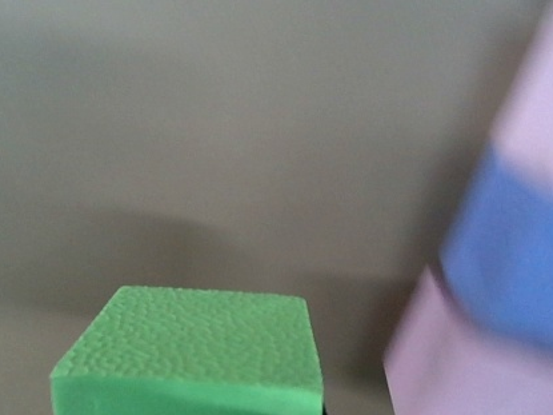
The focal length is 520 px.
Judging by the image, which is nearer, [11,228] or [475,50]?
[475,50]

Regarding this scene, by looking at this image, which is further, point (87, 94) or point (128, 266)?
point (128, 266)

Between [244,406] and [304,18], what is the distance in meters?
0.176

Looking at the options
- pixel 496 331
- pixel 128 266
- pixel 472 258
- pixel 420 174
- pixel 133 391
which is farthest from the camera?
pixel 128 266

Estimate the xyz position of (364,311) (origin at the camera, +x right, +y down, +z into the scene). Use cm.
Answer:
(4.5, 5.4, 27.2)

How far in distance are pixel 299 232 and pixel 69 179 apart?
119 mm

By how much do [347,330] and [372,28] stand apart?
0.491 feet

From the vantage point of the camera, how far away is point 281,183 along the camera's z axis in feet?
0.830

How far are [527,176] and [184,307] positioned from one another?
0.471ft

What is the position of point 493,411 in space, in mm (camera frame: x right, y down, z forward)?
(90, 85, 219)

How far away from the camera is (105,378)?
0.104 meters

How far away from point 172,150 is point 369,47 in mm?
102

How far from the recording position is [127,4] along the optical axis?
23.0 cm

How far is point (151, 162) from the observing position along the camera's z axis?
0.252 metres

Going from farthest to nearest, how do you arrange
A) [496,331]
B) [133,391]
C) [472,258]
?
[472,258], [496,331], [133,391]

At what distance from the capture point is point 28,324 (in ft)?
0.929

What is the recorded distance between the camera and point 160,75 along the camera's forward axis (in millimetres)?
239

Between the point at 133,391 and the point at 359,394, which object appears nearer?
the point at 133,391

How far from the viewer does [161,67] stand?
0.238 metres

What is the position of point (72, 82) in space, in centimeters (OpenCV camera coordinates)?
(-9.7, -6.0, 24.0)

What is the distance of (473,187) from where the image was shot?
0.823 feet

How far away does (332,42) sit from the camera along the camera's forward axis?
0.233 metres

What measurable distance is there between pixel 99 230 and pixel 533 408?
0.216 m
